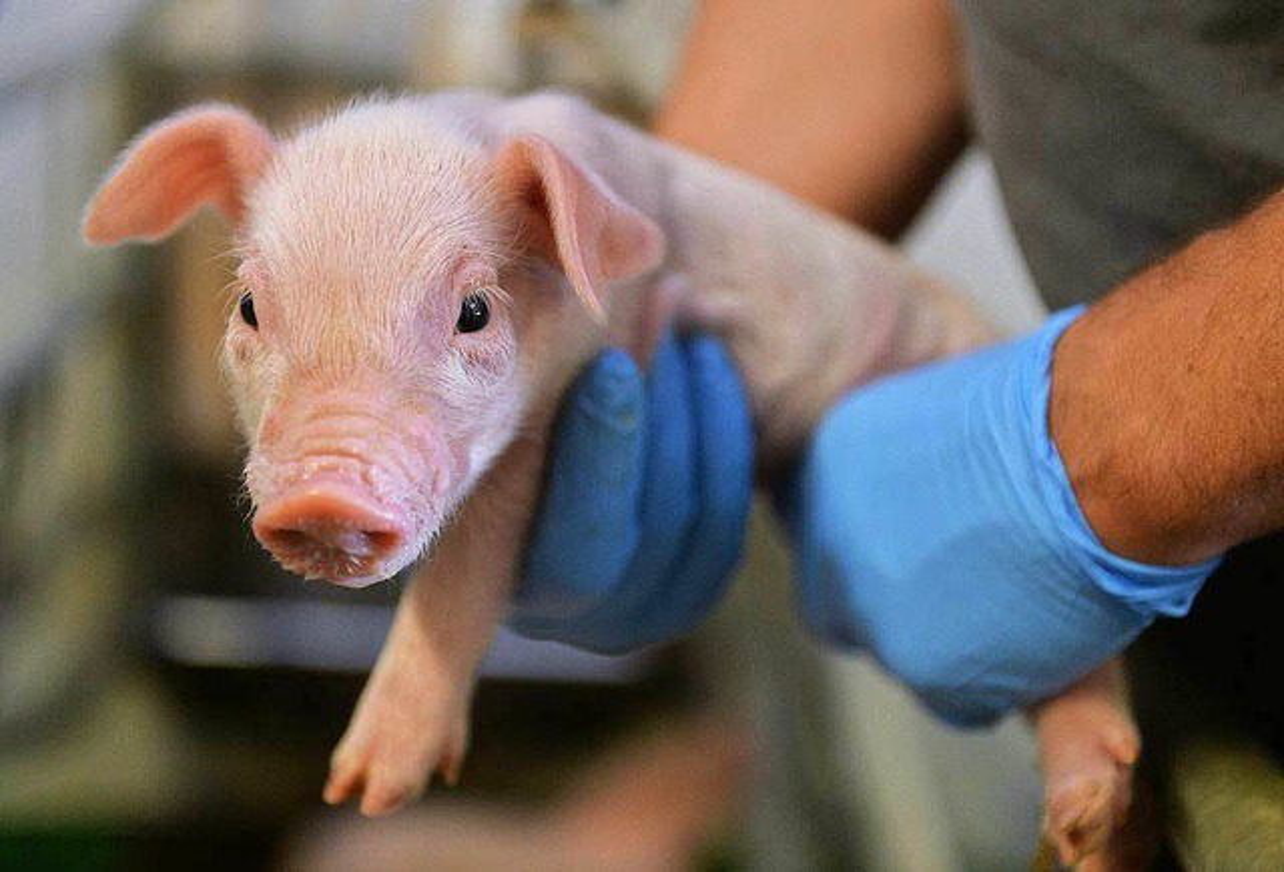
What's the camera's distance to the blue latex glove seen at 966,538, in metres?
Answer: 0.515m
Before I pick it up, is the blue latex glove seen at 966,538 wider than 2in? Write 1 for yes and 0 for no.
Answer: 1
